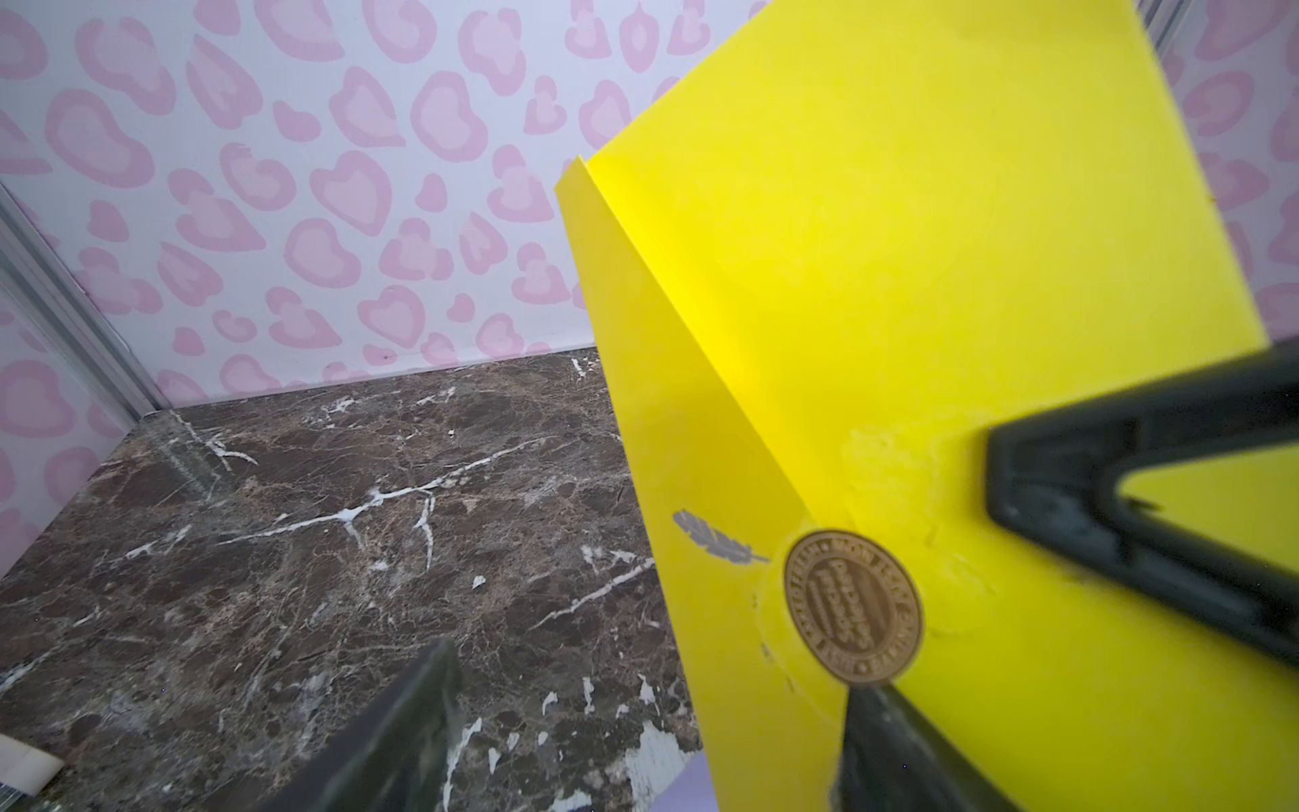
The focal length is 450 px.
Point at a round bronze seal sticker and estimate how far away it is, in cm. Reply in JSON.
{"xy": [850, 607], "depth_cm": 7.3}
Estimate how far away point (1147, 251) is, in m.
0.056
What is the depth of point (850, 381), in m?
0.074
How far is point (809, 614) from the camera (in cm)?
7.8
